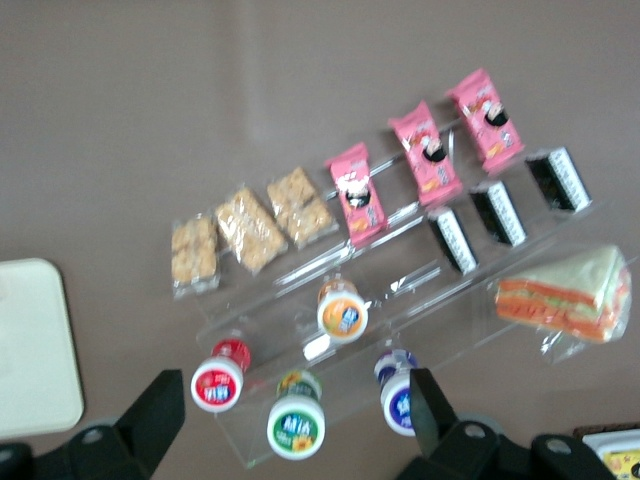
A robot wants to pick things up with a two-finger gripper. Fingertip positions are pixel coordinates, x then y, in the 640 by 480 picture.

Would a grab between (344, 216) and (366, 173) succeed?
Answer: No

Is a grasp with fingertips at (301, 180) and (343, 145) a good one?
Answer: No

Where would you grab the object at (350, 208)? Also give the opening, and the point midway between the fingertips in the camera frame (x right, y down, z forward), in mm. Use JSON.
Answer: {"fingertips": [[332, 202], [378, 187]], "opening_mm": 68, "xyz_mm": [43, -64, 537]}

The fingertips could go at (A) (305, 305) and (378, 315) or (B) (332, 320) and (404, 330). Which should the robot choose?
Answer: A

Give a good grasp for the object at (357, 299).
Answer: [[310, 316], [373, 303]]

